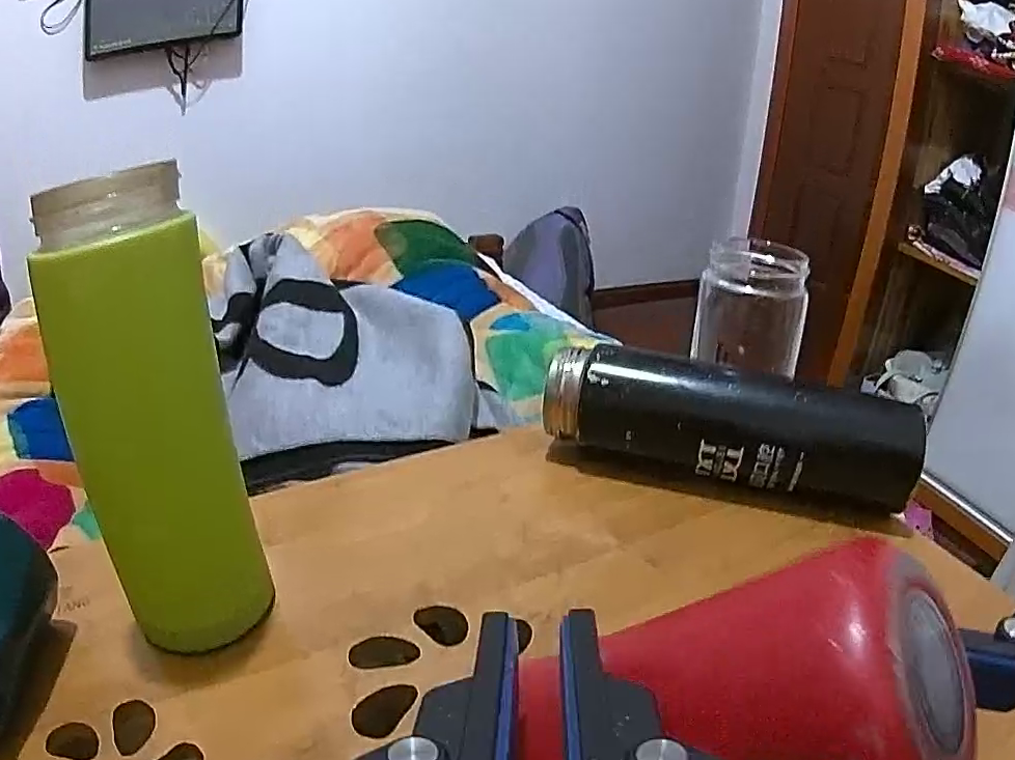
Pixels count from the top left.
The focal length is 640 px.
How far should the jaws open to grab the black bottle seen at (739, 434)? Roughly 6.0 centimetres
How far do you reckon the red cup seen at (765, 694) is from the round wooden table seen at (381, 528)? Roughly 23.9 centimetres
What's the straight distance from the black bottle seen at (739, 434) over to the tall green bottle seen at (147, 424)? Roughly 26.6 centimetres
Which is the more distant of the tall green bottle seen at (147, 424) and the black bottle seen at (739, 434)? The black bottle
